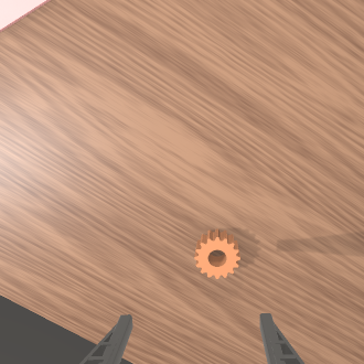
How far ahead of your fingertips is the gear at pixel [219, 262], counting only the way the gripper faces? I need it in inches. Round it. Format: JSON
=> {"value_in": 3}
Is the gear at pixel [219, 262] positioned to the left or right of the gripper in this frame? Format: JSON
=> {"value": "right"}
